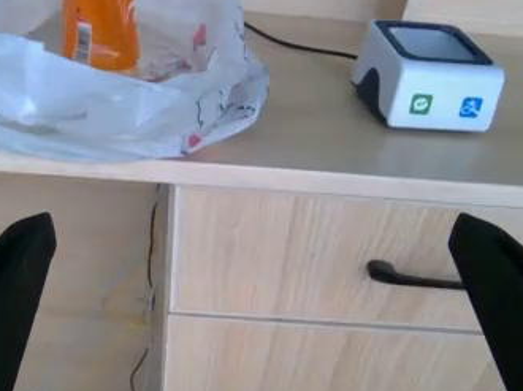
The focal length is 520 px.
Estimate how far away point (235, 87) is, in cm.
40.6
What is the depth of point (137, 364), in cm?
117.2
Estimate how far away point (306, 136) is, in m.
0.422
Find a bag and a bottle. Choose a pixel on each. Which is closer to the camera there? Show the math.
Bag: at (22, 100), depth ≈ 27.1 cm
Bottle: at (100, 27), depth ≈ 43.8 cm
Comparison: 27.1 < 43.8
Closer to the camera: bag
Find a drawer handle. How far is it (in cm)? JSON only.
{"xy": [382, 271], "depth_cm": 42.5}
